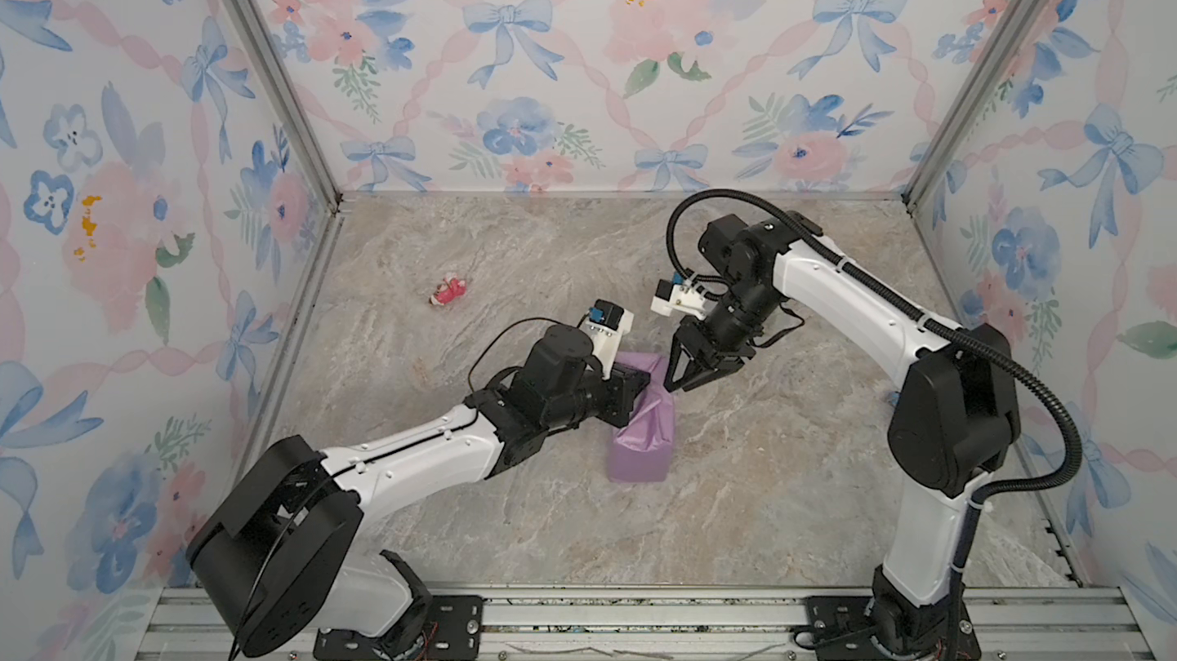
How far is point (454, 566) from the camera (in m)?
0.805
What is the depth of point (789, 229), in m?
0.646
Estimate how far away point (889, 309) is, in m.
0.556
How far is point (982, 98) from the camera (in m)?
1.068
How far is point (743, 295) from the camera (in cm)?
73.1
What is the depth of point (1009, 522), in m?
0.847
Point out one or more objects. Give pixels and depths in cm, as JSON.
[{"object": "red pink toy figure", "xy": [449, 288], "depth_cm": 106.2}, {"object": "aluminium base rail frame", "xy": [1082, 632], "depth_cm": 77.4}]
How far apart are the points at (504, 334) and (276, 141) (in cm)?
65.1
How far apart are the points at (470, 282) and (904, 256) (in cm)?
81.7
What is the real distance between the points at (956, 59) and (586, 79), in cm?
64.3
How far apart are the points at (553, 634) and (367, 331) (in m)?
0.556
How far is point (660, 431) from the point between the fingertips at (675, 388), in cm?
6.5
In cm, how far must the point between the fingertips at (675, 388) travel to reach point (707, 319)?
11.1
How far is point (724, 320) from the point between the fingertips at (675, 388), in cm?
13.0
